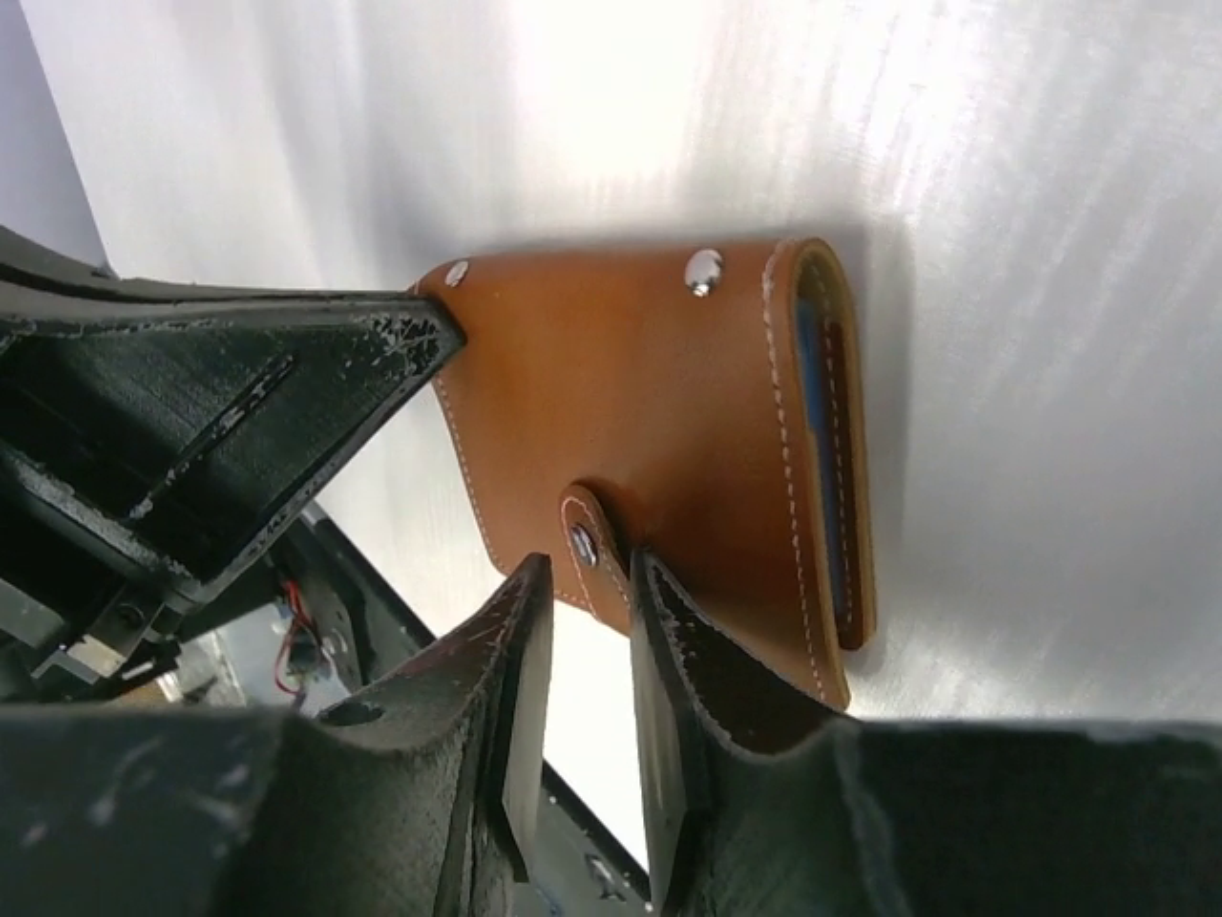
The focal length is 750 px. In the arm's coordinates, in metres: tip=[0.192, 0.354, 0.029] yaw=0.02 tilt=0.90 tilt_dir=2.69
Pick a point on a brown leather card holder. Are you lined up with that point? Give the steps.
Brown leather card holder: at (659, 396)
Going straight down, the gripper lands at: (596, 564)
Offset right in the image ≈ 0.013 m
Offset up in the image ≈ 0.040 m
Image right, in the arm's axes = (cos(yaw), sin(yaw)) = (cos(0.02), sin(0.02)) = (1.000, 0.020)
Image up, in the arm's axes = (-sin(yaw), cos(yaw)) = (-0.020, 1.000)
Move = offset right · image right + offset up · image up = 0.013 · (1.000, 0.020) + 0.040 · (-0.020, 1.000) = (0.012, 0.040) m
Target = tip + move = (0.192, 0.354) + (0.012, 0.040) = (0.204, 0.394) m
Distance to move = √(0.012² + 0.040²) = 0.042 m
Lined up (within 0.02 m)? 0.042 ≥ 0.02, so no
